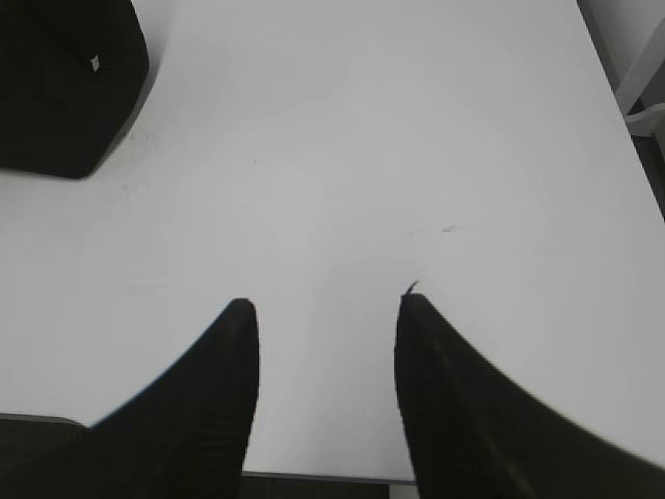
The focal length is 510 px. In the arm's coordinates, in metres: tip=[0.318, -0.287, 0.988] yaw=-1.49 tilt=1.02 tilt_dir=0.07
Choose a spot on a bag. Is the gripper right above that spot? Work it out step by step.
Bag: pixel (68, 82)
Where the gripper would land: (320, 480)
Gap right in the image ≈ -0.186 m
Gap up in the image ≈ 0.263 m
Image right, in the arm's axes = (cos(yaw), sin(yaw)) = (cos(-1.49), sin(-1.49)) = (0.081, -0.997)
Image up, in the arm's axes = (-sin(yaw), cos(yaw)) = (0.997, 0.081)
Move = gap right * image right + gap up * image up = -0.186 * (0.081, -0.997) + 0.263 * (0.997, 0.081) = (0.247, 0.207) m
Target = tip + move = (0.318, -0.287) + (0.247, 0.207) = (0.565, -0.080) m
Length of the move = sqrt(0.247^2 + 0.207^2) = 0.322 m
Lined up (within 0.02 m)? 0.322 >= 0.02, so no
